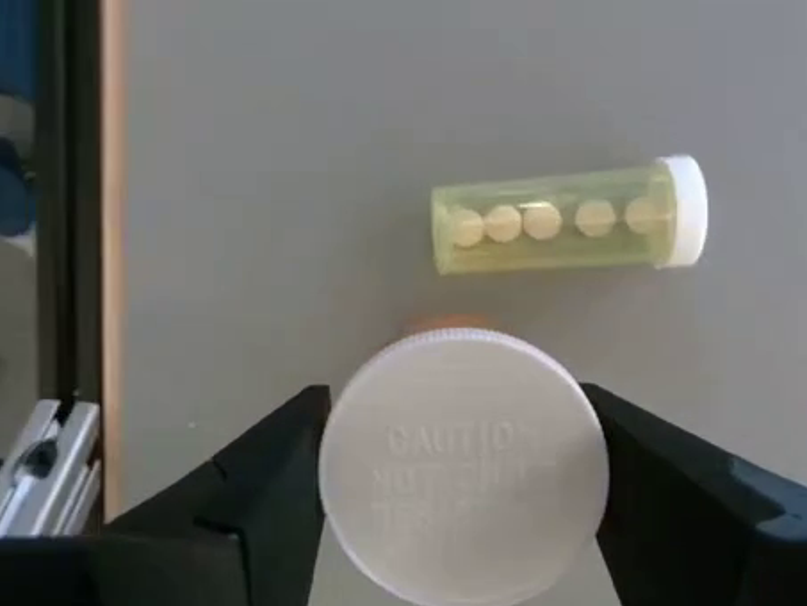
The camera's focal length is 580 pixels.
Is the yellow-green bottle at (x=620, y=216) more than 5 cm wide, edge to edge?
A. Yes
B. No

B. No

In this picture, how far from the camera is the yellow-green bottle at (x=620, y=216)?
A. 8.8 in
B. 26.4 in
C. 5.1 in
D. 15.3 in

C. 5.1 in

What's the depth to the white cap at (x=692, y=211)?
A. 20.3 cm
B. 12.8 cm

B. 12.8 cm

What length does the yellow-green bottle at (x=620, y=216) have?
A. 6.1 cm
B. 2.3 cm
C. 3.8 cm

A. 6.1 cm

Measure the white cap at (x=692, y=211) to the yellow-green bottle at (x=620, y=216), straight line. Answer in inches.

0.6 in

